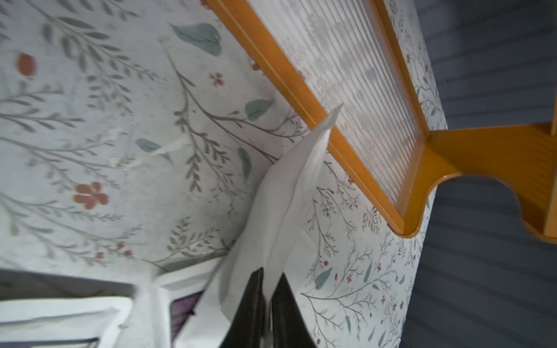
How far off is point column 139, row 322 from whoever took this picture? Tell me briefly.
Close to 4.7 inches.
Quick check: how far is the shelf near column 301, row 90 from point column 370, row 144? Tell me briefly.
5.9 inches or so.
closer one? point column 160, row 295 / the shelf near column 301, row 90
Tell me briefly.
The nearer one is point column 160, row 295.
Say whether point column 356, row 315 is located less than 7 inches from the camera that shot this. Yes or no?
No.
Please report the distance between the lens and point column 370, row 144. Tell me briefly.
It's about 10.7 inches away.
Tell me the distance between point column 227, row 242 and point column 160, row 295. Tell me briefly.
2.0 inches or so.
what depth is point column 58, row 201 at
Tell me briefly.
Roughly 3.8 inches from the viewpoint.
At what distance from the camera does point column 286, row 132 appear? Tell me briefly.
7.2 inches or so.
